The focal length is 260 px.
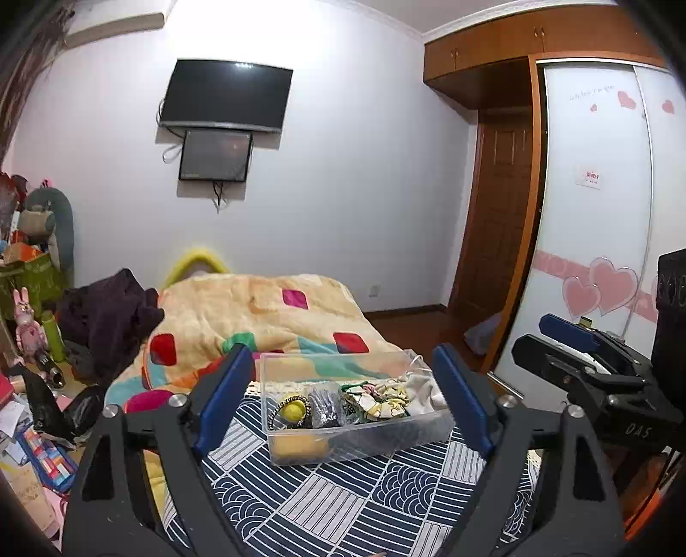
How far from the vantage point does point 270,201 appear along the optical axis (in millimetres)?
1478

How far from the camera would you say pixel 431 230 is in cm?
212.7

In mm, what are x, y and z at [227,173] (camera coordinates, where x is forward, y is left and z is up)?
(1246, 623, 559)

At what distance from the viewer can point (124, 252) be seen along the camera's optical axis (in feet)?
3.720

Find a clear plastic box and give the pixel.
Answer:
(274,411)

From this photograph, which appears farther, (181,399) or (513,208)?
(513,208)

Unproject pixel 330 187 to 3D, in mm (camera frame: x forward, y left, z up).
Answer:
(1623, 80, 571)

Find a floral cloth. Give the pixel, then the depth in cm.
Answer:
(386,398), 29.5 cm

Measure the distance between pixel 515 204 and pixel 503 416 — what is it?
7.133 ft

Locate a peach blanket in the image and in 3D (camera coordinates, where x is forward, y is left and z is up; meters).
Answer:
(266, 317), at (0.725, 0.219, -0.114)

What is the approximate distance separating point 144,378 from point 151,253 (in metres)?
1.074

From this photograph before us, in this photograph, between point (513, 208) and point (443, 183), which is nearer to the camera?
point (513, 208)

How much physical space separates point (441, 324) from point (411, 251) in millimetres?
719

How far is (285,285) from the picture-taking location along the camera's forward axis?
89.6cm

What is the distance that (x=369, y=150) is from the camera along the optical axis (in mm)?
1652

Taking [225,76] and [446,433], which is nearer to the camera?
[446,433]

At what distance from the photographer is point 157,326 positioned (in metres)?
0.582

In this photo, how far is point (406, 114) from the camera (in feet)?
5.504

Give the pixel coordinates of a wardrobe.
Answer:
[600, 214]

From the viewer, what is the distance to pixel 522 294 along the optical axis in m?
1.182

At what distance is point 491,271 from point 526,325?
0.890m

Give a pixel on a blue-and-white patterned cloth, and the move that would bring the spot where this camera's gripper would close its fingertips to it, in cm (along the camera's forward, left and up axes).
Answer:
(343,492), offset (9.4, 0.0, -20.8)
